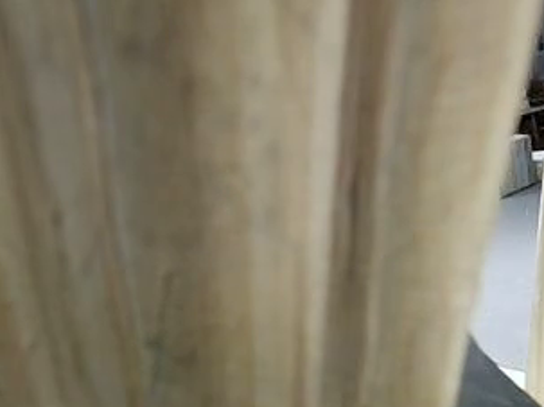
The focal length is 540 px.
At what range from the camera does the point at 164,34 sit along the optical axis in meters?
0.042

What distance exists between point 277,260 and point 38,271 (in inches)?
0.85

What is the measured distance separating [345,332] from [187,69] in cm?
2.8

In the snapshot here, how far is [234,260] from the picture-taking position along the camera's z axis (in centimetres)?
4.8

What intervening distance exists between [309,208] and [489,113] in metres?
0.017

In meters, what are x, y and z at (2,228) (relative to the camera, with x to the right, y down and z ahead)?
(-0.024, 0.002, 0.045)

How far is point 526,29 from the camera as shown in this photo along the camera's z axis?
0.048 m

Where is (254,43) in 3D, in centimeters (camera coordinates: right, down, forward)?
(-0.2, -1.2, 4.4)

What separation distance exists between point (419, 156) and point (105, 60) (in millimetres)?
27

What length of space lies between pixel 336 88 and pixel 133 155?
0.017 m

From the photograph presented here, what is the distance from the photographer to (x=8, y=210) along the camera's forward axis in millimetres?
45

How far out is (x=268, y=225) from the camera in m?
0.048

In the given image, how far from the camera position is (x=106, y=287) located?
0.048m

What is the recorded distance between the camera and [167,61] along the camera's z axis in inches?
1.70

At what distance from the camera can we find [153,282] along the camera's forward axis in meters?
0.048

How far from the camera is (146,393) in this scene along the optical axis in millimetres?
52

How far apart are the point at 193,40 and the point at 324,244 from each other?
0.021m

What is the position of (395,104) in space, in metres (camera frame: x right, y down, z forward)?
(0.010, -0.008, 0.047)
